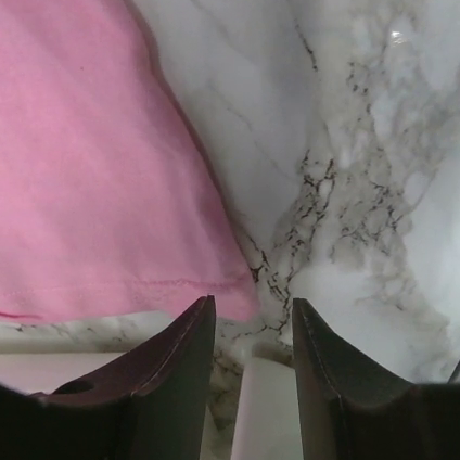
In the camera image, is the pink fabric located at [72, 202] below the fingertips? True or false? false
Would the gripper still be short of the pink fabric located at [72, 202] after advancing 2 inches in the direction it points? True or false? false
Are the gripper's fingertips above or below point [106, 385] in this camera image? above
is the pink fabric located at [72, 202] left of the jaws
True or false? true
